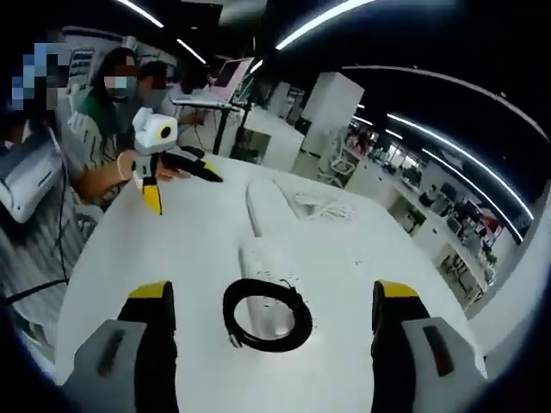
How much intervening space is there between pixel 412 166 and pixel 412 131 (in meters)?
0.999

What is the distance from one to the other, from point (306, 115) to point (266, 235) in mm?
4878

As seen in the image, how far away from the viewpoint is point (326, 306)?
0.285m

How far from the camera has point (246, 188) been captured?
54.2cm

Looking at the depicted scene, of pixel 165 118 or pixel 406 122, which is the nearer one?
pixel 165 118

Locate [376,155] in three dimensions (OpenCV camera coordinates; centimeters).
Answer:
(251.0, -124.7, 383.4)

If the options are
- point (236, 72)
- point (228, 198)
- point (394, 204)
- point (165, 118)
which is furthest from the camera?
point (394, 204)

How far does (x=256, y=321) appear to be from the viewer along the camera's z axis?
0.219 metres

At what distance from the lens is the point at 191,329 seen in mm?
180

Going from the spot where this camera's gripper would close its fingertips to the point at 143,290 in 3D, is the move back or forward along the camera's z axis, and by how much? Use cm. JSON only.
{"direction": "back", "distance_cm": 4.8}

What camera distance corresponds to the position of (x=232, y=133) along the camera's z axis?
6.353 feet

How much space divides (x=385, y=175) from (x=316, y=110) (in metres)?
2.573

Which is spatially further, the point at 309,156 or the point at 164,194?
the point at 309,156

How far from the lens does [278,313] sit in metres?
0.220

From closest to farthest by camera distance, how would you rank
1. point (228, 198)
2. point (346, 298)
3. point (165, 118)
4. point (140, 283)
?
point (140, 283) < point (165, 118) < point (346, 298) < point (228, 198)

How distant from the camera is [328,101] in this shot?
3.890 metres

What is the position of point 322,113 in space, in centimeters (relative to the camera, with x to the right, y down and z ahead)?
(121.3, -234.0, 404.1)

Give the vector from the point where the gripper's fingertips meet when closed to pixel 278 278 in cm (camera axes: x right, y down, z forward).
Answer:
(-0.4, 5.9, 14.5)

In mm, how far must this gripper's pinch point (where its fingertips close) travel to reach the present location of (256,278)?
157

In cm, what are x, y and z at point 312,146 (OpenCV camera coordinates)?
(99.9, -153.2, 444.7)

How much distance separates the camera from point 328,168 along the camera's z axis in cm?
332.6

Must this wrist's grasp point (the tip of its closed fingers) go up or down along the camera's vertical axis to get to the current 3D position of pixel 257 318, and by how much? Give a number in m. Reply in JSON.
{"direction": "down", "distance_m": 0.103}

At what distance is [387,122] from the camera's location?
3.994 m

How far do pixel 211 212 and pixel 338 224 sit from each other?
0.389 meters

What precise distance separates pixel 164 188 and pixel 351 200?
757 mm

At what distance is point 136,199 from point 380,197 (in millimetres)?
2747

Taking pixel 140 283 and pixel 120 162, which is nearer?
pixel 140 283
